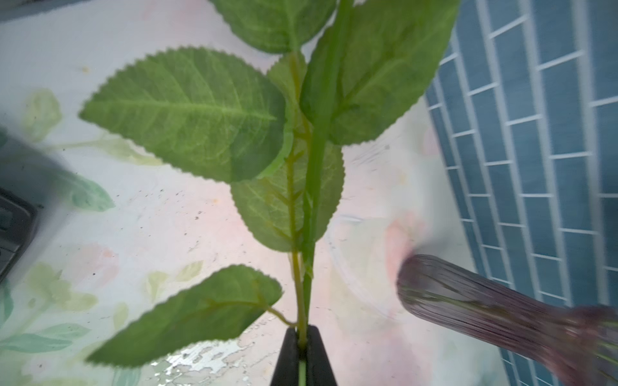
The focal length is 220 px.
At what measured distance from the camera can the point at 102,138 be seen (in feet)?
0.676

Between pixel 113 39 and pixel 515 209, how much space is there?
62.7 centimetres

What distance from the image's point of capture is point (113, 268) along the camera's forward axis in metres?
0.215

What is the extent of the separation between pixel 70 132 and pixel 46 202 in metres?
0.062

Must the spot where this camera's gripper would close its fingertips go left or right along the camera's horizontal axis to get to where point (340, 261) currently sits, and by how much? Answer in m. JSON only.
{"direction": "right", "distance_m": 0.059}

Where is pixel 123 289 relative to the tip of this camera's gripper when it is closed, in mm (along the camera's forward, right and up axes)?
(124, -182, -28)

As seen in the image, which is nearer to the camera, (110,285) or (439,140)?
(110,285)

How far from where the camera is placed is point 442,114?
40.9cm

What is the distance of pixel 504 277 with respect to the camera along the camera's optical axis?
1.605 ft

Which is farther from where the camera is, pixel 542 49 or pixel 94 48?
pixel 542 49

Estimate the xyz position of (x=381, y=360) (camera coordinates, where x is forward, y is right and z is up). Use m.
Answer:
(0.391, 0.144, -0.260)

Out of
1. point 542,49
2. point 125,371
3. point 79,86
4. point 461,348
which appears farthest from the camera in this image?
point 461,348

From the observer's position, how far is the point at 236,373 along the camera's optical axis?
0.899ft

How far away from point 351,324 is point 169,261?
0.283m

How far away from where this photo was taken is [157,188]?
0.227m

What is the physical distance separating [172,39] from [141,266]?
0.737 ft

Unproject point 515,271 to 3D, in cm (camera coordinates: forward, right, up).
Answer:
(46.4, 45.9, -13.1)

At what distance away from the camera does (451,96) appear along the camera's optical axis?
1.263ft

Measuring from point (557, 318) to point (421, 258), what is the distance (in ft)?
0.546

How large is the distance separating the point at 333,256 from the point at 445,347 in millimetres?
381

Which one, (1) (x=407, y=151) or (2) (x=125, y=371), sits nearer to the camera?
(2) (x=125, y=371)

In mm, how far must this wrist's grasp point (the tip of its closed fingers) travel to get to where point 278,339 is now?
238

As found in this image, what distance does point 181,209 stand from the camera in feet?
0.781

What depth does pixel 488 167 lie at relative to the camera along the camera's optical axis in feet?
1.310

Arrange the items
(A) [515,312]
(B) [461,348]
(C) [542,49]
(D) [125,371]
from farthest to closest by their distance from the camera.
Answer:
(B) [461,348]
(C) [542,49]
(A) [515,312]
(D) [125,371]

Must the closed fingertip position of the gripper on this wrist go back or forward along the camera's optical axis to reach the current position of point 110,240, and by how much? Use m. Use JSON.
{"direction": "forward", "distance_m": 0.118}

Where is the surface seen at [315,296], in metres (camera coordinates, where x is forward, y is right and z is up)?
(0.320, 0.020, -0.124)
